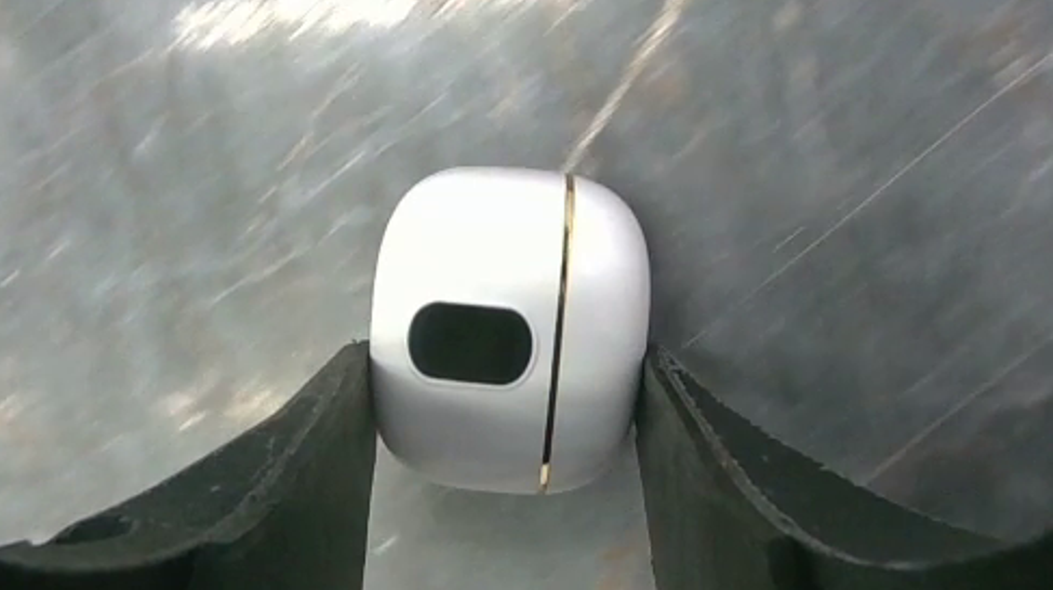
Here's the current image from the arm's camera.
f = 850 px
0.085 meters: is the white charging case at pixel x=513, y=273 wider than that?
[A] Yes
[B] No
[B]
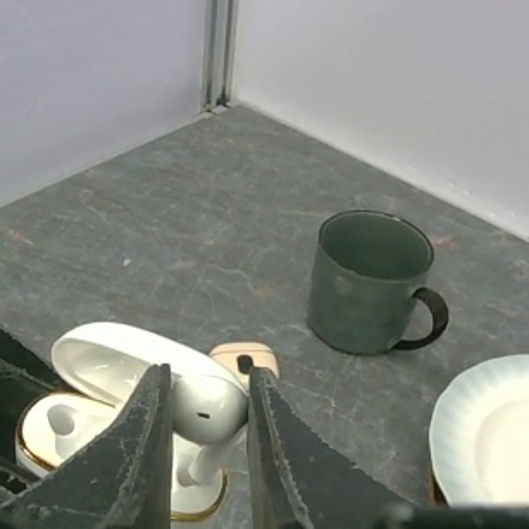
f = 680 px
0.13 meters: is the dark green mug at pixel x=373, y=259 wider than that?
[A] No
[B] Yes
[A]
